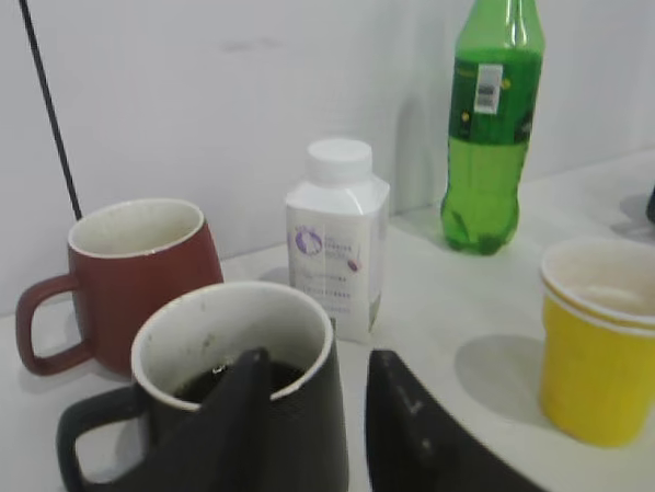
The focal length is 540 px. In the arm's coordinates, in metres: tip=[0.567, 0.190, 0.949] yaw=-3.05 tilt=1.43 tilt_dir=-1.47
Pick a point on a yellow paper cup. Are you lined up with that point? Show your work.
Yellow paper cup: at (597, 384)
Spot straight below the gripper: below the image
Gap right in the image ≈ 0.125 m
Gap up in the image ≈ 0.099 m
Image right, in the arm's axes = (cos(yaw), sin(yaw)) = (cos(-3.05), sin(-3.05)) = (-0.996, -0.091)
Image up, in the arm's axes = (-sin(yaw), cos(yaw)) = (0.091, -0.996)
Move = gap right × image right + gap up × image up = 0.125 × (-0.996, -0.091) + 0.099 × (0.091, -0.996) = (-0.115, -0.110) m
Target = tip + move = (0.567, 0.190) + (-0.115, -0.110) = (0.452, 0.080) m
Distance to move = √((-0.115)² + (-0.110)²) = 0.159 m
Lined up (within 0.02 m)? 0.159 ≥ 0.02, so no
